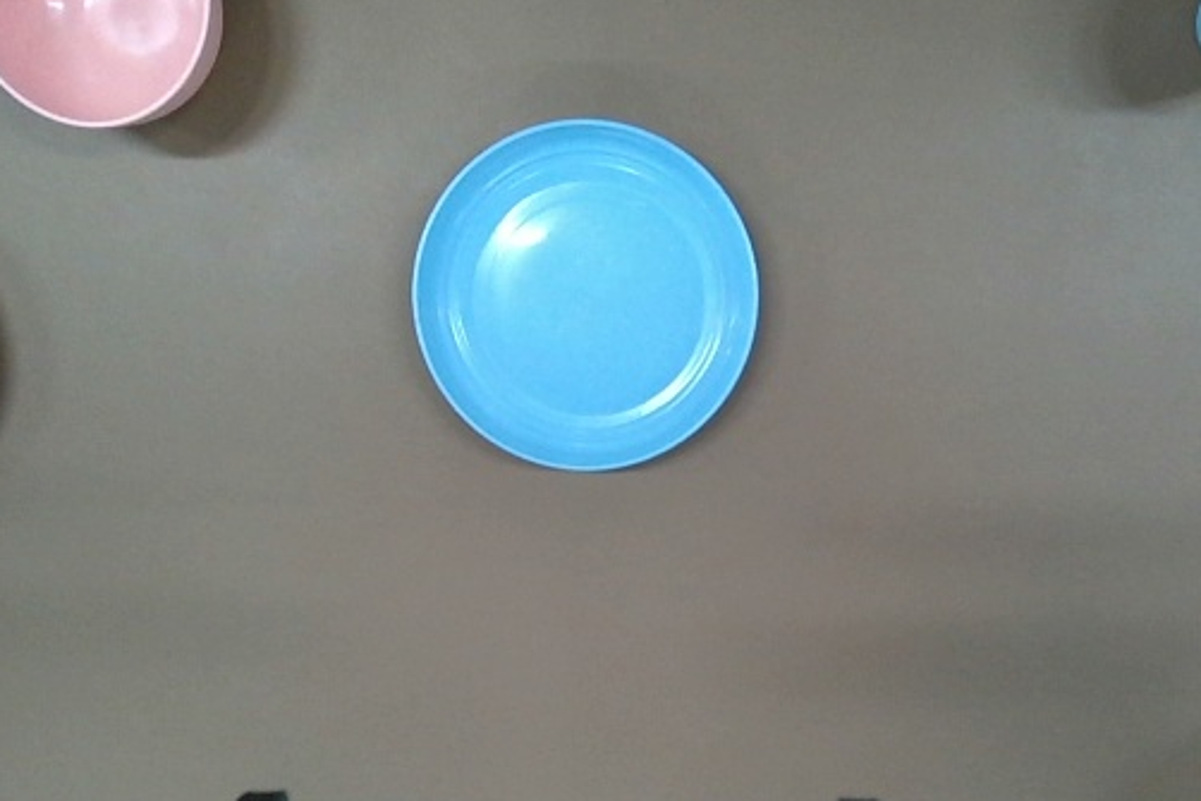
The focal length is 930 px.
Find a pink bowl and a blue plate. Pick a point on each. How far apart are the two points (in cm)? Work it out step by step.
Pink bowl: pixel (87, 3), depth ≈ 52.1 cm
Blue plate: pixel (587, 283), depth ≈ 54.7 cm
Offset across the image ≈ 32.3 cm
Depth offset = 54.7 − 52.1 = 2.6 cm
Straight-line distance = √(offset across the image² + depth offset²) = √(32.3² + 2.6²) = 32.4 cm
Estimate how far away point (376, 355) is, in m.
0.566
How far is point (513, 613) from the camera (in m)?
0.593
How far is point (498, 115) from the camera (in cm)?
53.7
